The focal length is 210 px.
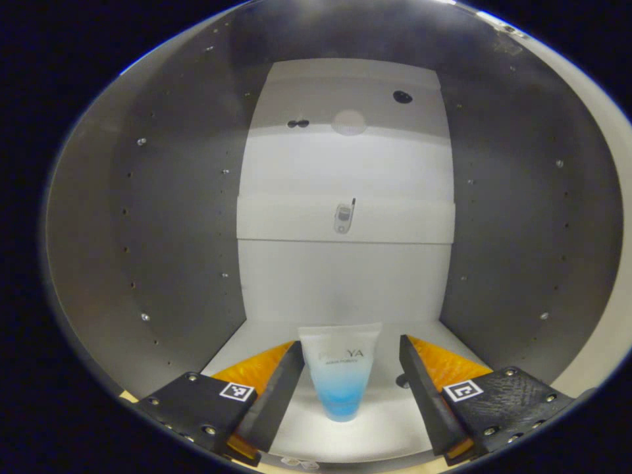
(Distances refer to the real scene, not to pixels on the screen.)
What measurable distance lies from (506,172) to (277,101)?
40.3 cm

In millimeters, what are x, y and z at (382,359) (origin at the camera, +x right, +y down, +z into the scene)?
(89, 204, 246)

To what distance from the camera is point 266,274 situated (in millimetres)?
354

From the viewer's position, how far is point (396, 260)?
1.113 feet

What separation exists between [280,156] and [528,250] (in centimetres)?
38.5

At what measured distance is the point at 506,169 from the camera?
0.165 metres

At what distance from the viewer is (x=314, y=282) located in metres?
0.350

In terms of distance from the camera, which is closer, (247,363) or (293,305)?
(247,363)

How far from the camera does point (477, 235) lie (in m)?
0.242

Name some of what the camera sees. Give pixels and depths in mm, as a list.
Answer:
- cabinet (181,217): 203 mm
- tube (340,378): 120 mm

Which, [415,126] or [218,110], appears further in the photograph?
[415,126]

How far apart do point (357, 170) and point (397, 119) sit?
14.5cm

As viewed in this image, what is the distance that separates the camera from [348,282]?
34.7cm

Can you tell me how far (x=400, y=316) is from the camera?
1.149 ft

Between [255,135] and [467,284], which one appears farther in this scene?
[255,135]

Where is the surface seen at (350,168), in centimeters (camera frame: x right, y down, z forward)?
(5.4, -12.8, 32.7)

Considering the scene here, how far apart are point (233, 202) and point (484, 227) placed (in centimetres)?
39.1

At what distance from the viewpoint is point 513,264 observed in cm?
16.0
